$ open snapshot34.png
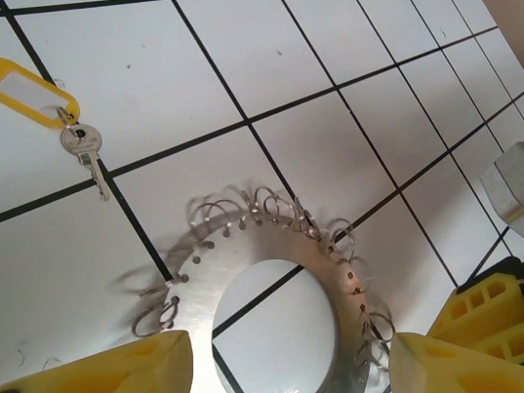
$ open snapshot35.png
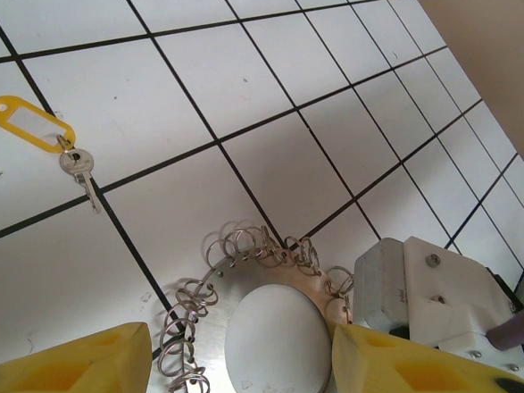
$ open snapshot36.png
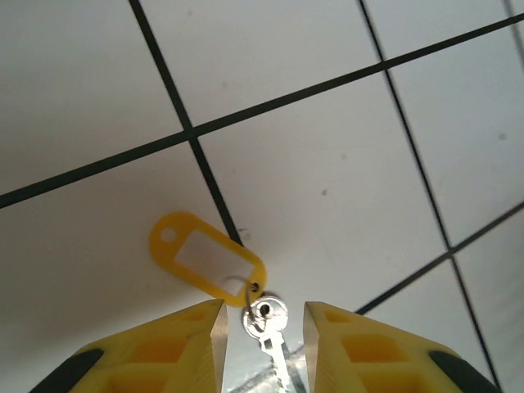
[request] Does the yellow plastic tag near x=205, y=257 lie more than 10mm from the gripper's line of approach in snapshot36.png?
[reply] Yes.
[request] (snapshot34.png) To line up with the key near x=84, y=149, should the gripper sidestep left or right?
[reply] Left.
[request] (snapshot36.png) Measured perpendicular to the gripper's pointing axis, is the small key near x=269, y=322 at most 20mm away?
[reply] No.
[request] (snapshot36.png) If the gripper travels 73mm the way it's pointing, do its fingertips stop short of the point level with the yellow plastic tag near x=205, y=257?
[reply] No.
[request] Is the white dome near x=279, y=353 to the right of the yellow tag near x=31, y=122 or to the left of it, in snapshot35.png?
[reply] Right.
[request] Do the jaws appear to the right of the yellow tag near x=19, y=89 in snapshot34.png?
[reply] Yes.
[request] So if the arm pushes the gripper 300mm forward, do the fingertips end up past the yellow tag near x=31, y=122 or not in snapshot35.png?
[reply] Yes.
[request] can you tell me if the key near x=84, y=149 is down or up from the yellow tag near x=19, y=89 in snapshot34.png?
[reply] Down.
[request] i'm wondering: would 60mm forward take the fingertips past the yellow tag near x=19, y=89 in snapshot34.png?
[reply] No.
